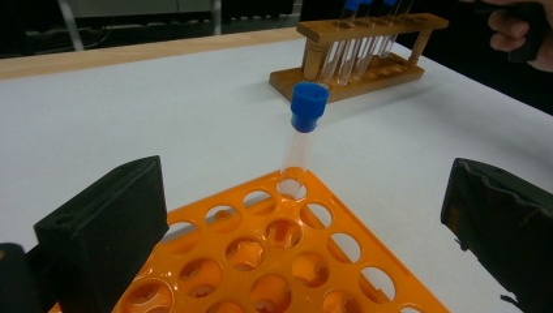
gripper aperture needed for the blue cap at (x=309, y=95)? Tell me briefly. roughly 1.5 cm
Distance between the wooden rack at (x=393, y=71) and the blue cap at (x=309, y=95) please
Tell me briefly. 34.0 cm or so.
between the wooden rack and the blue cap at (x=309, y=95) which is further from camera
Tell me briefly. The wooden rack, I'd say.
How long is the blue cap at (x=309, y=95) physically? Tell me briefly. close to 2.3 cm
